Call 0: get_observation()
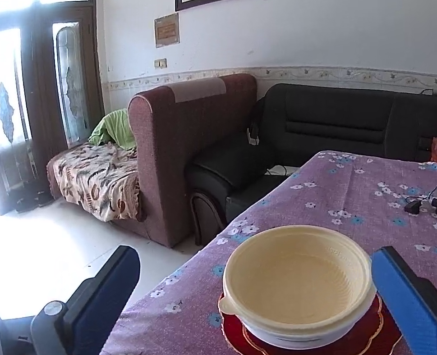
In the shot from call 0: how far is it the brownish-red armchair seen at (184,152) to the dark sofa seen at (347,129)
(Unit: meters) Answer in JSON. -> {"estimate_m": 0.92}
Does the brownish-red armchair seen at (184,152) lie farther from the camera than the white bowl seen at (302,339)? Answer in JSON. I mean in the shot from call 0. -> {"estimate": true}
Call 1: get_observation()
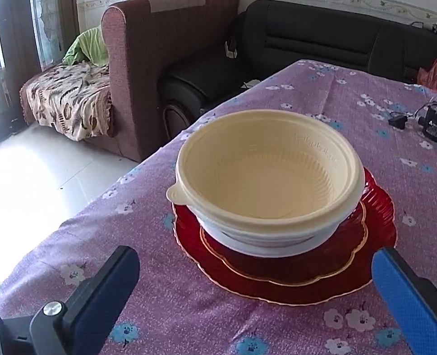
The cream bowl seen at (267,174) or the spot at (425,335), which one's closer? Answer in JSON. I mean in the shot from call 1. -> {"estimate": "spot at (425,335)"}
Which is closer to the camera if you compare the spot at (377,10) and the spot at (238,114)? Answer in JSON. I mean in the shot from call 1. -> {"estimate": "spot at (238,114)"}
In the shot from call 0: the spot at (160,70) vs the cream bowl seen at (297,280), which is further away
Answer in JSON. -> {"estimate": "spot at (160,70)"}
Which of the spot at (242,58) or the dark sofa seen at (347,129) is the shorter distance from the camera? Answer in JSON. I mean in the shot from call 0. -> {"estimate": "dark sofa seen at (347,129)"}
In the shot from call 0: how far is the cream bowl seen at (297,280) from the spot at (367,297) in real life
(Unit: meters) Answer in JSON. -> {"estimate_m": 0.10}
